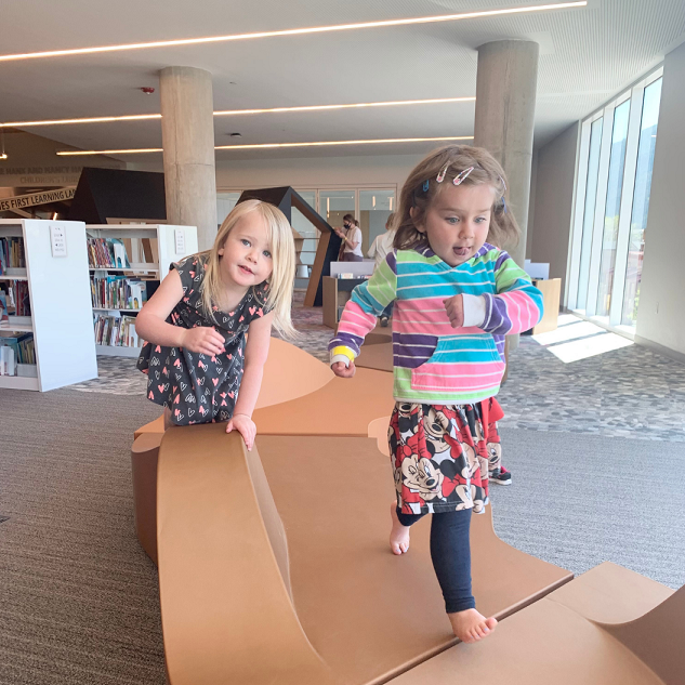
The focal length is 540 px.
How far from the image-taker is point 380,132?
1168cm

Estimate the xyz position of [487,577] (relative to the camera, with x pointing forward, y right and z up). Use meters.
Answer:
(1.48, 0.40, -0.65)

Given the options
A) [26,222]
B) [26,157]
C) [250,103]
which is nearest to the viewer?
[26,222]

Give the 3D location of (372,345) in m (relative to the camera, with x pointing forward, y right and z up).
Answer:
(4.17, 0.23, -0.02)

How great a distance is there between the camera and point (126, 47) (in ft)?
21.9

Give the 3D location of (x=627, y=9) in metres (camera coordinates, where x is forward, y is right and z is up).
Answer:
(5.41, 2.86, 3.35)

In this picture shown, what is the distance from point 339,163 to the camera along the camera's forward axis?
588 inches

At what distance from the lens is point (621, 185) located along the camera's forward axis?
26.8 ft

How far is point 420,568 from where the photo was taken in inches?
60.3

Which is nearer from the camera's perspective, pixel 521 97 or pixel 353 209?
pixel 521 97

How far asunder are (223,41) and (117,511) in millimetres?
5959

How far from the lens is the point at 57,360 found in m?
4.73

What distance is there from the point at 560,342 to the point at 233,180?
11287mm

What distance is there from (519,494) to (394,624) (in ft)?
5.06

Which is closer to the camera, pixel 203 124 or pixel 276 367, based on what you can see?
pixel 276 367

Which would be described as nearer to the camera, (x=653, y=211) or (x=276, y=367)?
(x=276, y=367)

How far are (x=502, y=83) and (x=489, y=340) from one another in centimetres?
569

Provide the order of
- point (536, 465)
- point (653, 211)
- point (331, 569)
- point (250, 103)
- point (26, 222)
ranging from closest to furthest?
point (331, 569), point (536, 465), point (26, 222), point (653, 211), point (250, 103)

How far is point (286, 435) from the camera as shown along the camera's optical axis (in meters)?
2.49

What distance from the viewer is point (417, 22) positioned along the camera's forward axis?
19.2 ft

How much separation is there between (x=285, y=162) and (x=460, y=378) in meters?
14.9

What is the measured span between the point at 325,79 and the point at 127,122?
5044mm

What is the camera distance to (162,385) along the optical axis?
166 cm
